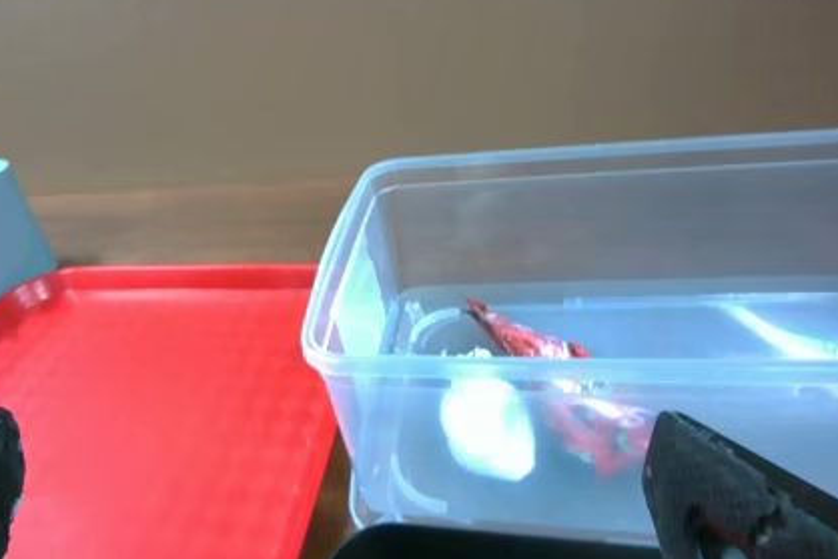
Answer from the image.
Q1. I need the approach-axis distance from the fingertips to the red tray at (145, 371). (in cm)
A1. 25.7 cm.

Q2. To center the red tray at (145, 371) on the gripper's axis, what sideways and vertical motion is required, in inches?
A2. Left: 4.8 in / down: 7.8 in.

